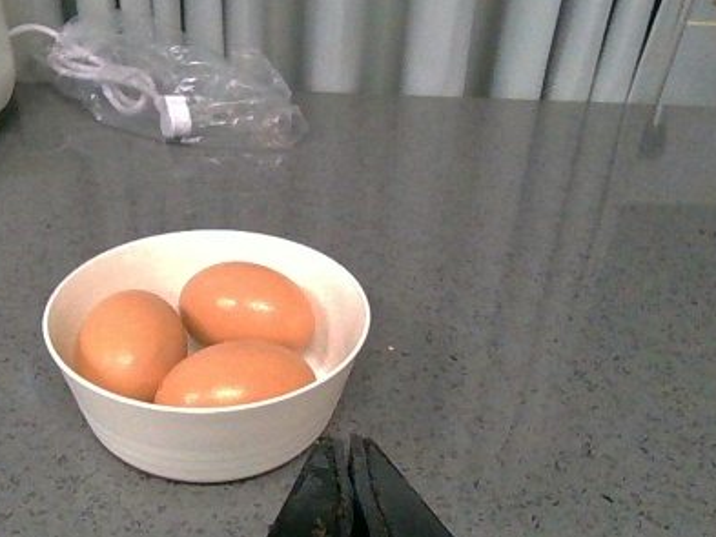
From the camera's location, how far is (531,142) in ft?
1.938

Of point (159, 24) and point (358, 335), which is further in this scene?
point (159, 24)

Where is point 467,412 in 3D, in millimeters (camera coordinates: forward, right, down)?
(296, 43, 58)

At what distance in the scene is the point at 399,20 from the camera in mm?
687

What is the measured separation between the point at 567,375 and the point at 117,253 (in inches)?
7.79

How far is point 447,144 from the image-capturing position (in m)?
0.577

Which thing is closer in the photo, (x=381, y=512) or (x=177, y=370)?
(x=381, y=512)

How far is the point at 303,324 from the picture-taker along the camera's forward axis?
28.8cm

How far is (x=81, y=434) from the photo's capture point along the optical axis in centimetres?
26.3

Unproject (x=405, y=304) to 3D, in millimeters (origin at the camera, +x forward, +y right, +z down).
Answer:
(363, 23, 18)

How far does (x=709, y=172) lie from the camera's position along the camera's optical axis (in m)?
0.557

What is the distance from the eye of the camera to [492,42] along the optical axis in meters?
0.703

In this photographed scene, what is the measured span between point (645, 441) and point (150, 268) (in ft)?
0.685

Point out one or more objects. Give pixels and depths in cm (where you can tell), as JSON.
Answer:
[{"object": "cord", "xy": [175, 121]}, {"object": "white bowl", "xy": [214, 430], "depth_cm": 21.8}]

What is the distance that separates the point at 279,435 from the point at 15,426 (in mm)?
109

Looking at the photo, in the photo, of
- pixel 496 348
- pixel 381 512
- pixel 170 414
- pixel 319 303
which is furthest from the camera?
pixel 496 348

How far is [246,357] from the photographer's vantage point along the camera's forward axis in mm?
241

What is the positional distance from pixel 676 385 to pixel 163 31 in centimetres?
48.3
